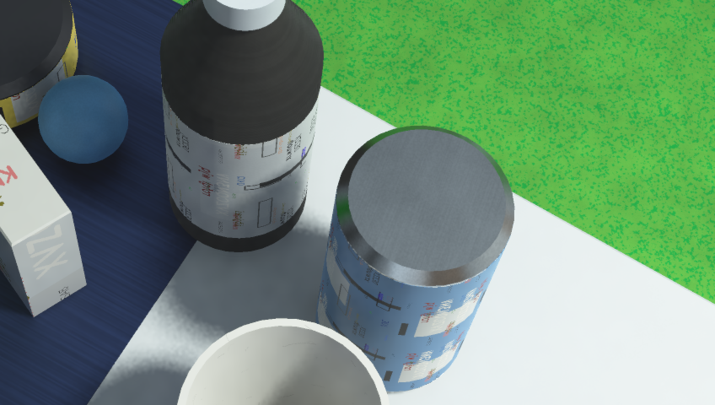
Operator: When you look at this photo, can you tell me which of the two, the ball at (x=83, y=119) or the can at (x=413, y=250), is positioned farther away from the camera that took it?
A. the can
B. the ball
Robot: B
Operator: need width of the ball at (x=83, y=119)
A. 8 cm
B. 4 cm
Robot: B
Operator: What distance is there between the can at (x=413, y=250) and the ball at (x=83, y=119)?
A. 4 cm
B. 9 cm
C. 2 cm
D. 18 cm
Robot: D
